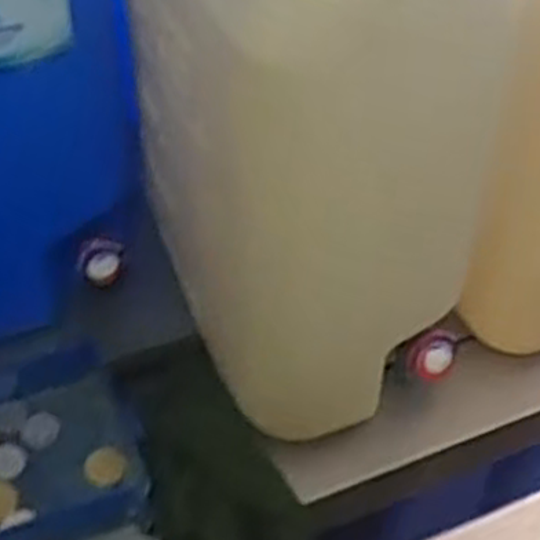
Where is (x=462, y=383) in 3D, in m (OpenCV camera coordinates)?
(0.151, 0.089, 0.776)

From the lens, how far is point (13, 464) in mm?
646

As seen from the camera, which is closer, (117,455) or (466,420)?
(117,455)

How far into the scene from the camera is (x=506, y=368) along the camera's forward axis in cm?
78.0

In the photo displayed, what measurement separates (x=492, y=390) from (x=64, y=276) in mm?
345

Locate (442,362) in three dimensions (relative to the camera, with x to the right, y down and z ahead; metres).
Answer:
(0.127, 0.068, 0.721)

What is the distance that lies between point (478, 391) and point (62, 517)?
33.9 cm

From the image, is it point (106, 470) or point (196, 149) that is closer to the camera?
point (196, 149)

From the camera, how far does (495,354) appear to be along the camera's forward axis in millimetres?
775

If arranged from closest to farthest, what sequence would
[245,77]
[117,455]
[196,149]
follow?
[245,77], [196,149], [117,455]

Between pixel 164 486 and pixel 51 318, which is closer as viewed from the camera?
pixel 164 486

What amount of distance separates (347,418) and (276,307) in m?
0.114

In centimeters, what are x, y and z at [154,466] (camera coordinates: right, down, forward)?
(-7.7, 13.1, 67.9)

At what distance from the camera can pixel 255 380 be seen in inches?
27.24

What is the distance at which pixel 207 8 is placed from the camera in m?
0.495

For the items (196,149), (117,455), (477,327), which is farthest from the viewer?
(477,327)

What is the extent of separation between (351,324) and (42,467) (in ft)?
0.735

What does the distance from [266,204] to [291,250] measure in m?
0.040

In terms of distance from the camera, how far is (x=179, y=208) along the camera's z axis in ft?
2.129

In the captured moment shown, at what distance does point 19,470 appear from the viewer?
64.6 centimetres

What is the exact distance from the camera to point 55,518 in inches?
23.92

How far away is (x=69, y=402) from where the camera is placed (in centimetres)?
68.1

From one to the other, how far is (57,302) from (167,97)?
9.54 inches
